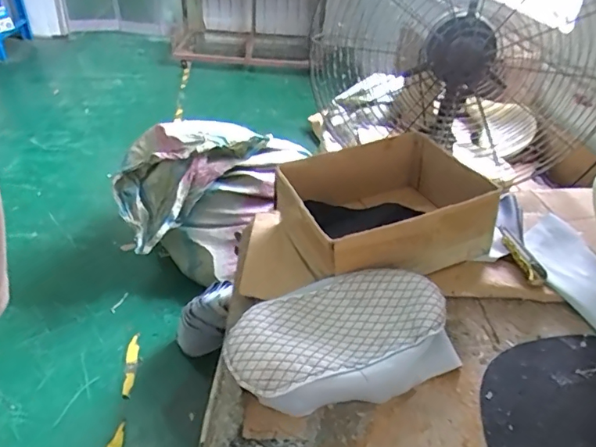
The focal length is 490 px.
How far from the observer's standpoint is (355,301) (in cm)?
73.9

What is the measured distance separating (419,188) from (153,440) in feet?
3.403

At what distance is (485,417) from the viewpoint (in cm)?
65.5

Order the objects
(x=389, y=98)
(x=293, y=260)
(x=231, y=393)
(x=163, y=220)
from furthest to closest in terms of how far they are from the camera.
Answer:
(x=389, y=98) > (x=163, y=220) > (x=293, y=260) > (x=231, y=393)

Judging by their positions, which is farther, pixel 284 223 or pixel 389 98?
pixel 389 98

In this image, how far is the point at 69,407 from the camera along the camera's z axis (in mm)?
1468

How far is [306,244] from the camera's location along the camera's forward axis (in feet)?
2.807

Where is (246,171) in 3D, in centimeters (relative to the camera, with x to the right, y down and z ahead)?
(-18.5, -18.8, 176.1)

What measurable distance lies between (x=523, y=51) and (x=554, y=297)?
0.922 metres

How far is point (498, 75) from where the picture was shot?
1100 mm

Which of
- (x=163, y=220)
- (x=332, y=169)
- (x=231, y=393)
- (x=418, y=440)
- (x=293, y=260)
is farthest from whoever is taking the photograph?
(x=163, y=220)

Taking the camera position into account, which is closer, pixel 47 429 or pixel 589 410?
pixel 589 410

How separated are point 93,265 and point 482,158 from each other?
154.6 centimetres

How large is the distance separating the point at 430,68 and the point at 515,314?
613 millimetres

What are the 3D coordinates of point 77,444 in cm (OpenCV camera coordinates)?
(-61.9, 62.2, 137.1)

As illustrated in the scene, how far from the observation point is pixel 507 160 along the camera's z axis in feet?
4.722

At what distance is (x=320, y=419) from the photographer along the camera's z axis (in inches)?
25.81

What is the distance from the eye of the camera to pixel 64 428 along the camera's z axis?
140.7cm

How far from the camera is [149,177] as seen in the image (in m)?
1.833

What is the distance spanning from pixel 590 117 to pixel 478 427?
4.294 ft

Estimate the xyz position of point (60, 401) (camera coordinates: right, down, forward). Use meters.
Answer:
(-0.721, 0.540, 1.480)

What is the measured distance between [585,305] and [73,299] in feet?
5.597

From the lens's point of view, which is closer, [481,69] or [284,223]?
[284,223]
